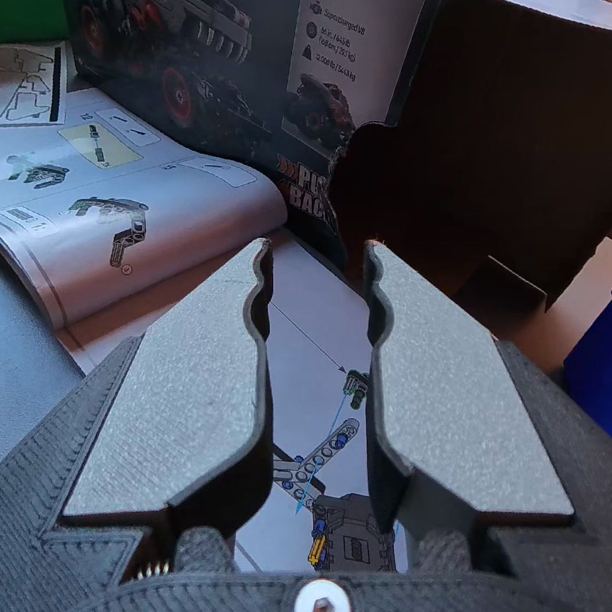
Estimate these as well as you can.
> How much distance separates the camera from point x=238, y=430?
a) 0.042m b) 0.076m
b
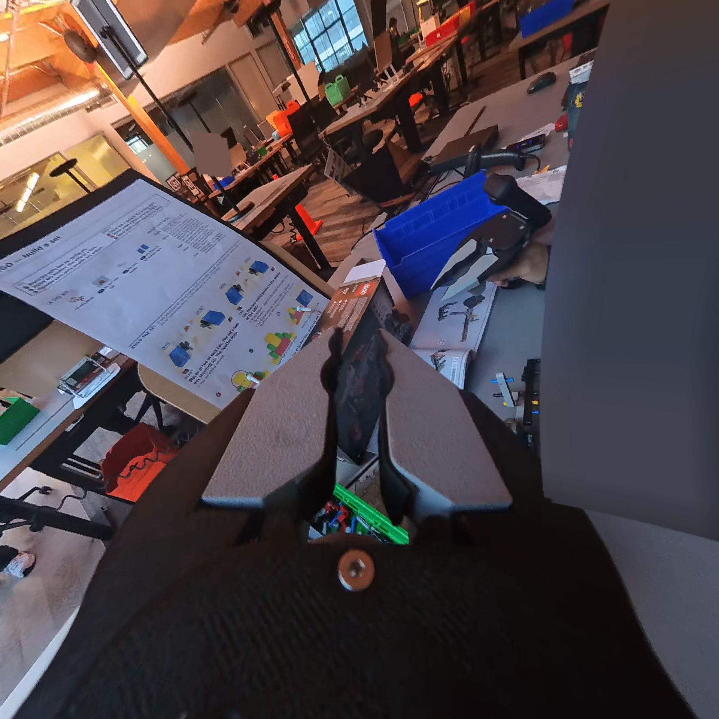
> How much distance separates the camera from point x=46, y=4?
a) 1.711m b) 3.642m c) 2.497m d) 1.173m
b
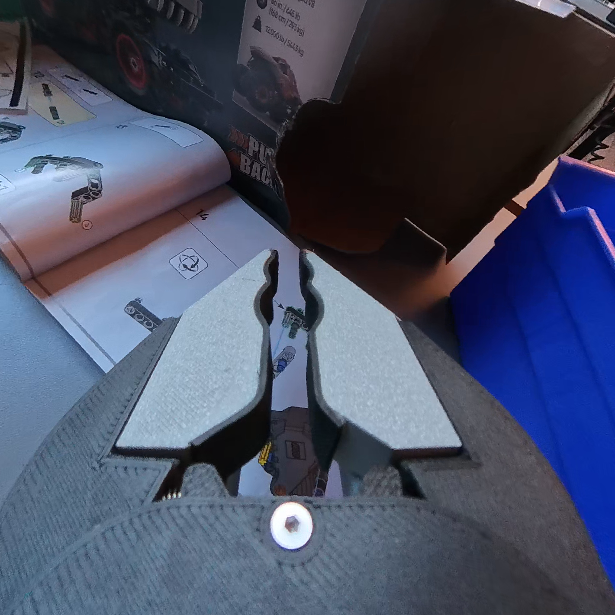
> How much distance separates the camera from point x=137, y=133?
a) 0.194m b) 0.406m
a
